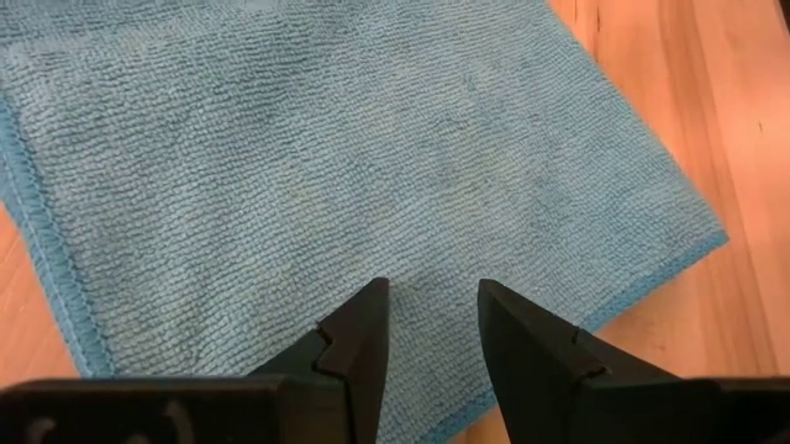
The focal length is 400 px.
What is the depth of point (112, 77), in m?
0.105
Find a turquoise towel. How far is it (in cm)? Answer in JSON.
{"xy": [269, 152], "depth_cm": 11.2}
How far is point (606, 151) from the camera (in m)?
0.151
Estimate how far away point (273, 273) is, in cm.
10.1
